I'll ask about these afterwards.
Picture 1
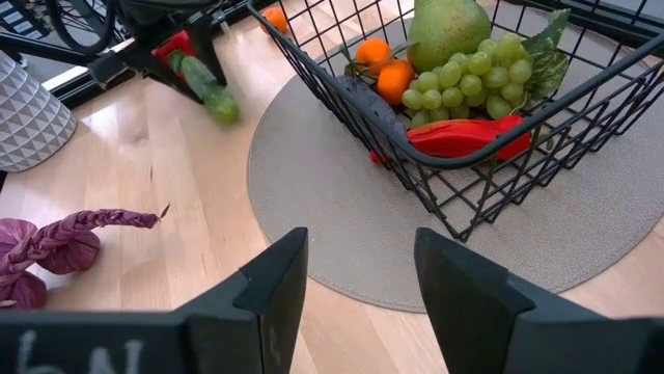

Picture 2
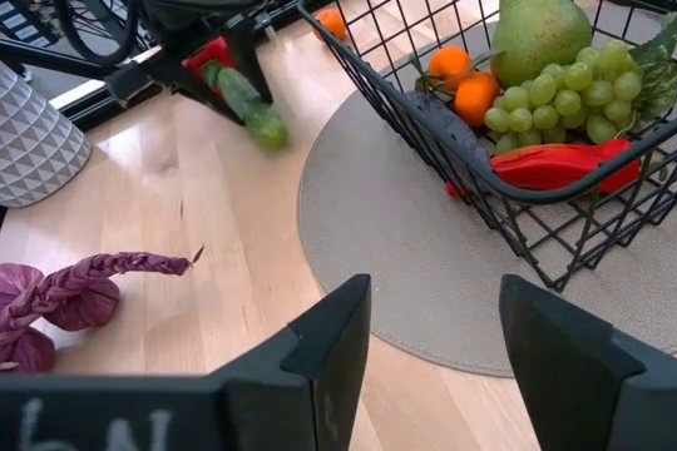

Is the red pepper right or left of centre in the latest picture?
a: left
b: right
b

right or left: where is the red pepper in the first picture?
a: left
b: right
b

